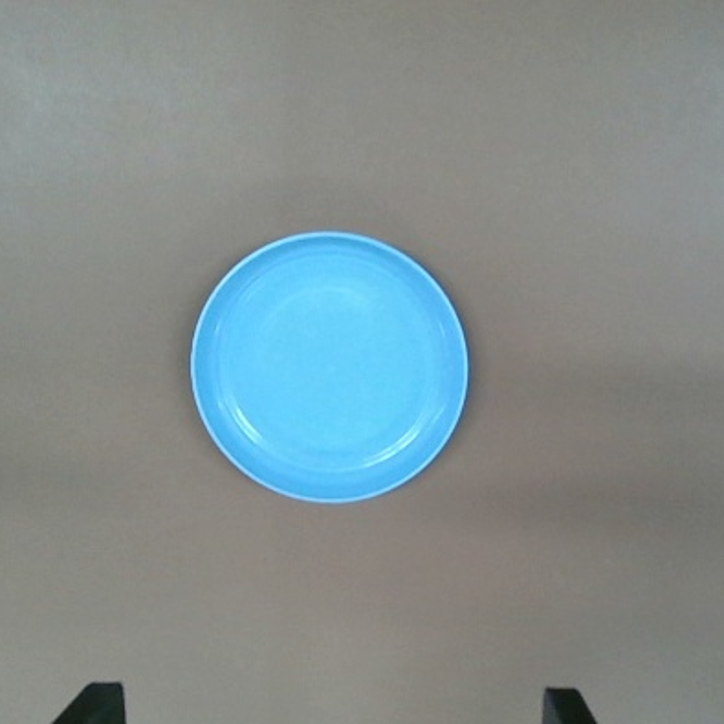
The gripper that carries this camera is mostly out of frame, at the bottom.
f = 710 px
Query: How far ahead along the tool axis is the plate located at (329, 347) from the TCP? No need to be exact. Reply in plain English.
Result: About 37 cm along the axis.
Query: In the gripper's own coordinates, how far up or down is the plate located at (329, 347) from its approach axis? No need to be exact. Reply in plain English.
Result: Go 9 cm up.
Query: Looking at the image, how far left or right of the fingertips is the plate located at (329, 347)? No need to be exact. Reply in plain English.
Result: 3 cm left, approximately.
